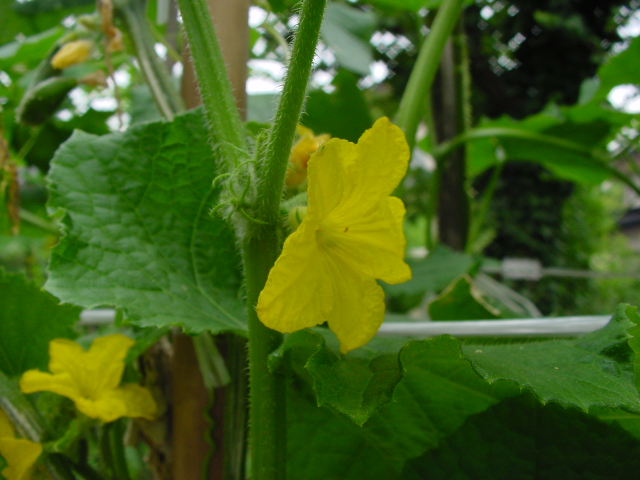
**Hey, which is nearer the camera, the yellow flower bud at (303, 155) or the green leaf at (145, 227)?**
The green leaf

**how far the yellow flower bud at (303, 155) from the green leaf at (145, 227)**
5.8 centimeters

